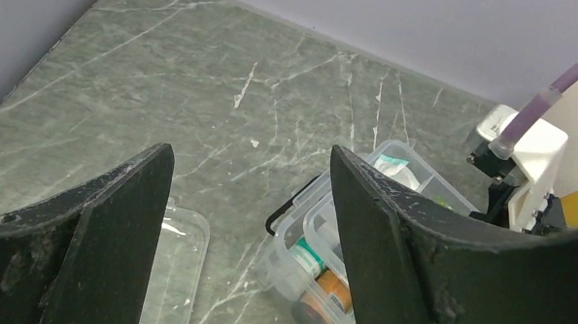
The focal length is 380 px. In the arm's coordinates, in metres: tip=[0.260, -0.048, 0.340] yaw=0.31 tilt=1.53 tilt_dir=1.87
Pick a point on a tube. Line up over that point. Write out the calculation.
Tube: pixel (533, 111)
Where the gripper would land: (185, 308)
Error right in the picture ≈ 0.146 m
Error up in the picture ≈ 0.049 m
Picture right, in the arm's axes = (cos(yaw), sin(yaw)) = (cos(0.31), sin(0.31)) = (0.952, 0.305)
Picture up, in the arm's axes = (-sin(yaw), cos(yaw)) = (-0.305, 0.952)
Move = error right × picture right + error up × picture up = 0.146 × (0.952, 0.305) + 0.049 × (-0.305, 0.952) = (0.124, 0.091) m
Target = tip + move = (0.260, -0.048) + (0.124, 0.091) = (0.384, 0.043) m
Distance to move = √(0.124² + 0.091²) = 0.154 m
Lined up before the move (within 0.02 m)? 0.154 ≥ 0.02, so no
